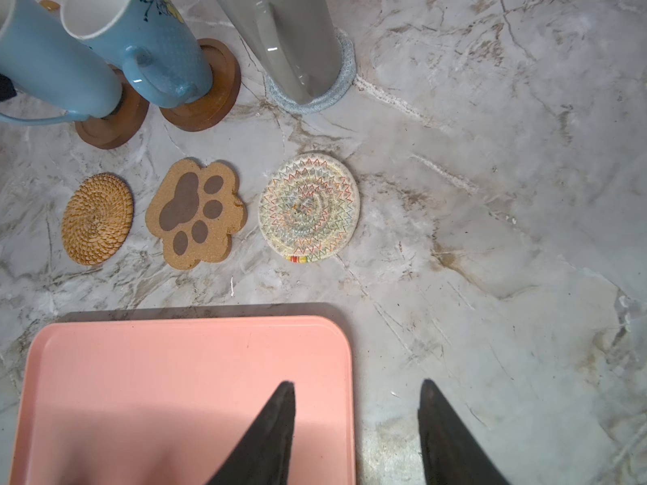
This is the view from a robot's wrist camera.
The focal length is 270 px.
Report the horizontal and vertical correction that brings the gripper in line with the back-corner brown wooden disc coaster at x=119, y=126. Report lengths in mm. Format: JSON Use signs: + is left and down. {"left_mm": 299, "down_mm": -55}
I need the approach-axis distance from the fingertips to the back-corner brown wooden disc coaster at x=119, y=126. Report lengths in mm. Format: JSON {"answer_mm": 299}
